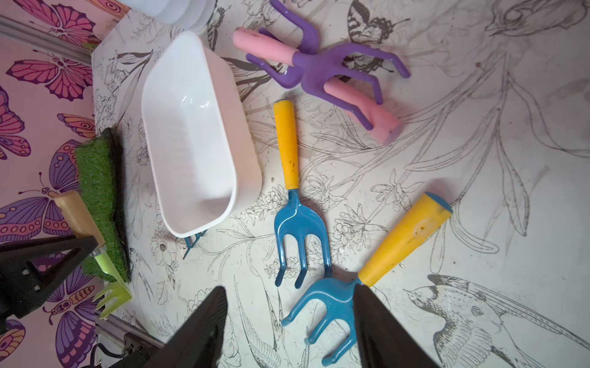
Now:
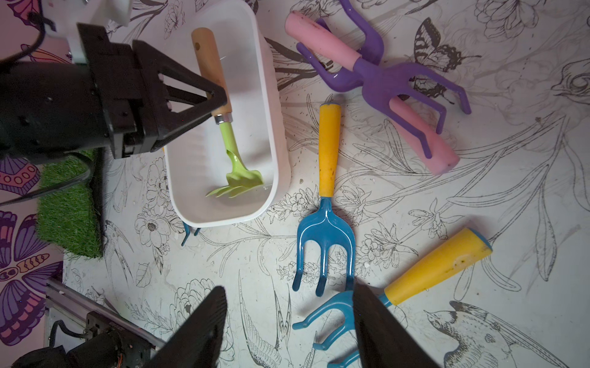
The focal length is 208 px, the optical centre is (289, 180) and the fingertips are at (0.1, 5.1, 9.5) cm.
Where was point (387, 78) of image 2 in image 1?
[320, 63]
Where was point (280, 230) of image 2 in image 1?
[262, 230]
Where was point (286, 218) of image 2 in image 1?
[265, 217]
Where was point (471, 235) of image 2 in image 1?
[426, 198]
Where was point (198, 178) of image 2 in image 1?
[189, 194]
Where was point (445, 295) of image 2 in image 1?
[422, 269]
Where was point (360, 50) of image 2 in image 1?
[301, 45]
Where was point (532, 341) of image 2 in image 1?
[525, 308]
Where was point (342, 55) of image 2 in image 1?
[281, 54]
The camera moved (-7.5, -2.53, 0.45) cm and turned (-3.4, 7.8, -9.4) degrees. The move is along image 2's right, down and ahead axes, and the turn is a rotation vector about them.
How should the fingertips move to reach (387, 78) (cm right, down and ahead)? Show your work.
Same point in image 1: (320, 63)
Lens distortion: small
With the camera's turn undone = (320, 63) rotated by (3.4, -7.8, 9.4) degrees = (312, 53)
Shift in x = 312 - 387 = -75 px
Pixels from centre = 312 - 289 = 23 px
Depth = (focal length * move right - pixels from centre * move ahead) / shift = (208 * (-7.5) - 23 * 0.45) / (-75) = (-1560 - 10.35) / (-75) = -1570.35 / (-75) = 20.9 cm
Right of the camera: about 9.9 cm
Down from the camera: about -9.6 cm
Offset = (right, down, depth) - fingertips = (9.9, -9.6, 20.9) - (0.1, 5.1, 9.5) = (9.8, -14.7, 11.4) cm
Between the fingers? no
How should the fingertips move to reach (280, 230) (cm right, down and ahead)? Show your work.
Same point in image 1: (262, 230)
Lens distortion: small
With the camera's turn undone = (262, 230) rotated by (3.4, -7.8, 9.4) degrees = (226, 211)
Shift in x = 226 - 280 = -54 px
Pixels from centre = 226 - 289 = -63 px
Depth = (focal length * move right - pixels from centre * move ahead) / shift = (208 * (-7.5) - (-63) * 0.45) / (-54) = (-1560 - (-28.35)) / (-54) = -1531.65 / (-54) = 28.4 cm
Right of the camera: about -1.2 cm
Down from the camera: about 6.4 cm
Offset = (right, down, depth) - fingertips = (-1.2, 6.4, 28.4) - (0.1, 5.1, 9.5) = (-1.3, 1.3, 18.9) cm
Between the fingers? no
